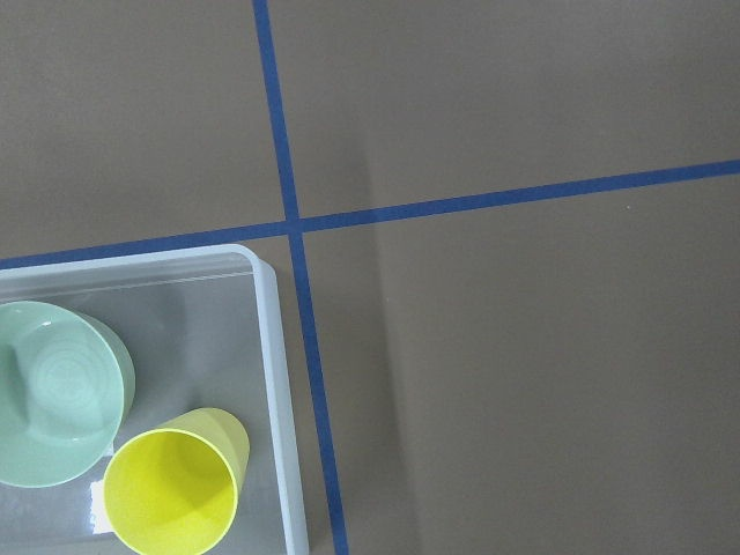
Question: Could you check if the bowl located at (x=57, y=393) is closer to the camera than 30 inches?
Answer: Yes.

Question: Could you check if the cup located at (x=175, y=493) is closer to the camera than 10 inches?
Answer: No.

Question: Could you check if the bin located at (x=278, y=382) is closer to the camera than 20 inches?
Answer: Yes.

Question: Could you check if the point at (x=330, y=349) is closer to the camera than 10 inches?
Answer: No.

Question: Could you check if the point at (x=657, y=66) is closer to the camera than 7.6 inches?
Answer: No.

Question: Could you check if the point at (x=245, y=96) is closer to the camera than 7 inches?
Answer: No.

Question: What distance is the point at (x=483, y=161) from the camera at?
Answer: 14.9 inches.

